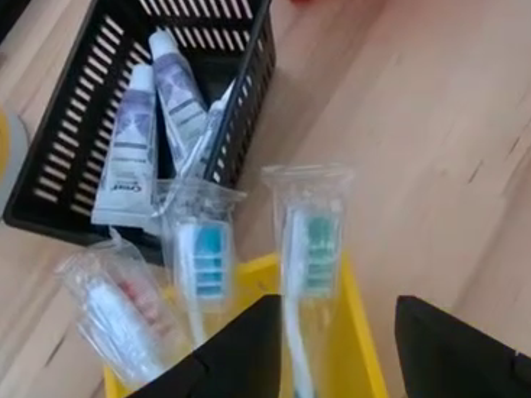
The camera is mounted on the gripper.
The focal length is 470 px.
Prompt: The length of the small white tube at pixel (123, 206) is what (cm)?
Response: The physical length of the small white tube at pixel (123, 206) comes to roughly 9.7 centimeters.

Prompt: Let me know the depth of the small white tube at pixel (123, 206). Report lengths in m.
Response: The small white tube at pixel (123, 206) is at a depth of 0.273 meters.

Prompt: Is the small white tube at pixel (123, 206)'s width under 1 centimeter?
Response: Nope.

